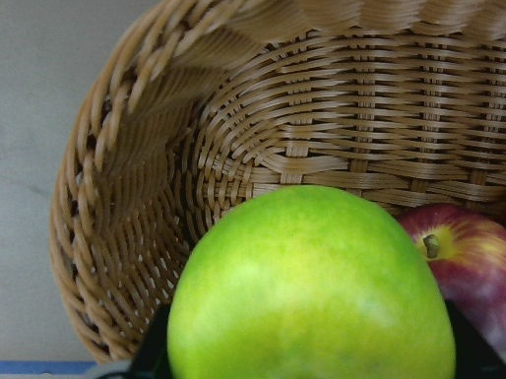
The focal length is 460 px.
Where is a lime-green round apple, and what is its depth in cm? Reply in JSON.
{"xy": [305, 290], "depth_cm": 11.0}
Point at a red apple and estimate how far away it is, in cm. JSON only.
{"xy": [485, 273], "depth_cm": 18.5}
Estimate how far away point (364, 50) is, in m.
0.216
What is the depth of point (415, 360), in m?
0.110
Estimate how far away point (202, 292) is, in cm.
11.9
